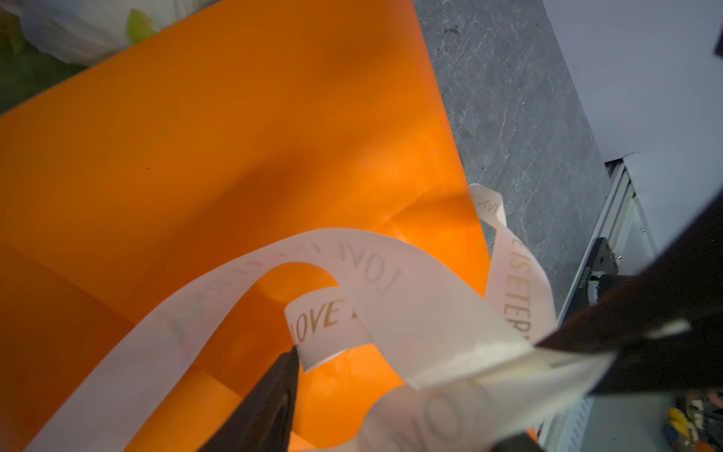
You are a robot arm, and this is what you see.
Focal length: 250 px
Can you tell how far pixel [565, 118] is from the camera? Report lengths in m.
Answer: It's roughly 0.412 metres from the lens.
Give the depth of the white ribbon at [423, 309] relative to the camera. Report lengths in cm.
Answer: The camera is 6.6 centimetres from the white ribbon at [423, 309].
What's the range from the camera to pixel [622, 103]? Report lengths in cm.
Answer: Maybe 47.5 centimetres.
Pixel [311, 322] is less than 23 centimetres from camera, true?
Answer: yes
